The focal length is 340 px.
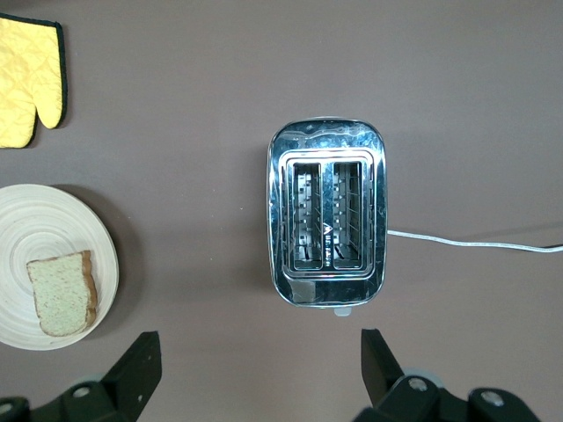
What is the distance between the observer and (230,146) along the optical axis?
613mm

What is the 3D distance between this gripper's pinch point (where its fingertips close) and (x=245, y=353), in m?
0.54

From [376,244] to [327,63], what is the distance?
0.34 m

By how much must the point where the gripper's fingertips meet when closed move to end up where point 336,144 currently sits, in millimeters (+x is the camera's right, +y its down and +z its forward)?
(77, -144, 262)

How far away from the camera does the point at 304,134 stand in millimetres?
427

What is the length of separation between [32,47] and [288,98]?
1.488 feet

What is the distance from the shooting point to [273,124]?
607 millimetres

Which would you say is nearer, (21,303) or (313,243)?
(313,243)

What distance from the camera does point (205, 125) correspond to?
0.61m

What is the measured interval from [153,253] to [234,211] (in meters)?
0.17

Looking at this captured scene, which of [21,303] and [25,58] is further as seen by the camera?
[21,303]

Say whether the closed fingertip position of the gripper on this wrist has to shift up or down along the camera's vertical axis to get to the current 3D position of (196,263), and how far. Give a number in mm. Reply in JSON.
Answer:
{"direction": "down", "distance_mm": 36}

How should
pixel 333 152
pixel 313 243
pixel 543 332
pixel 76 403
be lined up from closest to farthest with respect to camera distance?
1. pixel 76 403
2. pixel 333 152
3. pixel 313 243
4. pixel 543 332

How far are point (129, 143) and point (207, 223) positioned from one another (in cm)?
20.3

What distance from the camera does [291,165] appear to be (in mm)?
433

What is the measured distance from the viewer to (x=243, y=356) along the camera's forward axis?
0.65 m

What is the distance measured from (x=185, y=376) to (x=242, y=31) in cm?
65.3

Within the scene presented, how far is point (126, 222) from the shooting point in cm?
63.4

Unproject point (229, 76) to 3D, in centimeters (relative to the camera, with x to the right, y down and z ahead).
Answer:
(-9.6, -24.2, 60.1)

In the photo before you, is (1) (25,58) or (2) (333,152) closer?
(2) (333,152)

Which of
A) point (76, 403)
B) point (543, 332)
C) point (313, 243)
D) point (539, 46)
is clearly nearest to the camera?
point (76, 403)

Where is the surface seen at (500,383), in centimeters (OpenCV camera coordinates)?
(41.4, 32.7, 64.3)

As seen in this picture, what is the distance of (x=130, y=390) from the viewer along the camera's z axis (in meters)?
0.12

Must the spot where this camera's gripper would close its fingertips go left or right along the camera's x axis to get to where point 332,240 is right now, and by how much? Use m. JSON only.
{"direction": "right", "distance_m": 0.073}

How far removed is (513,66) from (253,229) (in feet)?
1.76

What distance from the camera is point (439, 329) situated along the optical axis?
635mm

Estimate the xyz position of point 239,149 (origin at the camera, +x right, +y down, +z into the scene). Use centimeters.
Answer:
(-7.9, -11.4, 61.3)
